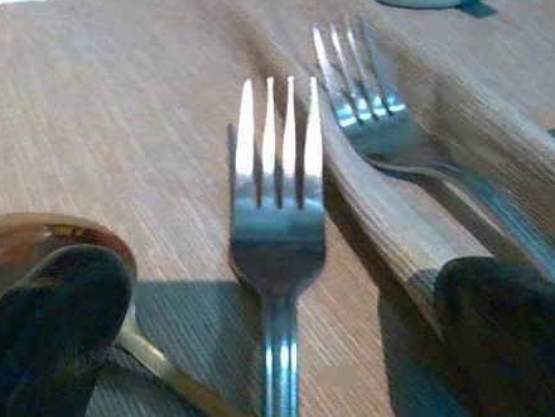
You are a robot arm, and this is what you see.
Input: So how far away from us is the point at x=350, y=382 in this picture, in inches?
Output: 4.3
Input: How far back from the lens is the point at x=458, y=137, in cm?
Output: 16.1
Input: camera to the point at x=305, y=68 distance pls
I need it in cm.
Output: 19.2
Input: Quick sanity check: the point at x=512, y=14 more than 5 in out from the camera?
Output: yes
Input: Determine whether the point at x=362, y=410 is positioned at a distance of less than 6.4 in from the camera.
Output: yes
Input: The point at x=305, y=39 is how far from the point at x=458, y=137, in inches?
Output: 3.2
